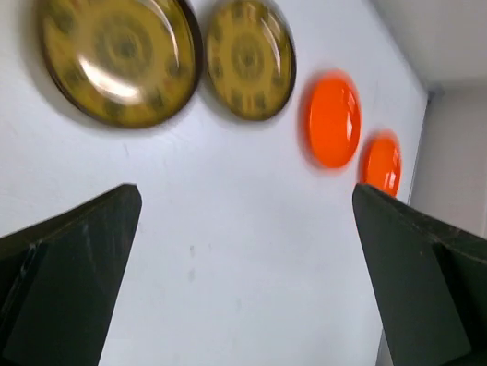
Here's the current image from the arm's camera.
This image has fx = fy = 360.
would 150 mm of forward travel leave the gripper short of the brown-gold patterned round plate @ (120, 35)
yes
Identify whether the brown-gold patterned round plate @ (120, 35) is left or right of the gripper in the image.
Looks like left.
